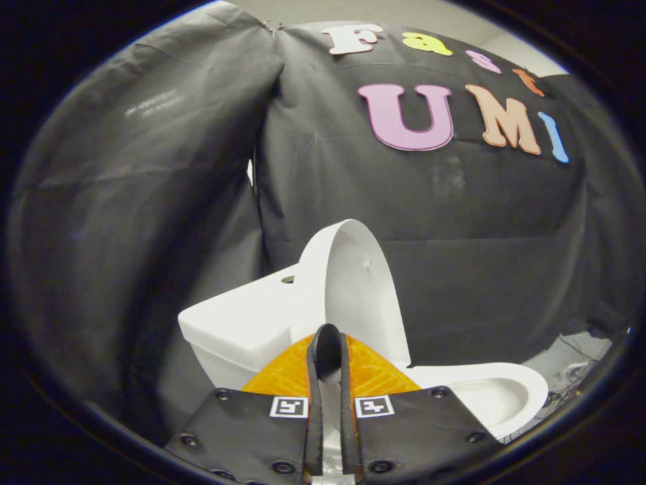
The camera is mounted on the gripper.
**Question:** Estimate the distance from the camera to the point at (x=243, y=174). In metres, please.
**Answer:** 0.531

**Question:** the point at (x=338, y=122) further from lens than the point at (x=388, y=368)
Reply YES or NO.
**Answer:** YES

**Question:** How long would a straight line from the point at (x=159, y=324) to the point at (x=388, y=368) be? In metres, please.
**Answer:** 0.422

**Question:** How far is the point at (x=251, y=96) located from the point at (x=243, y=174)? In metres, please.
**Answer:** 0.259

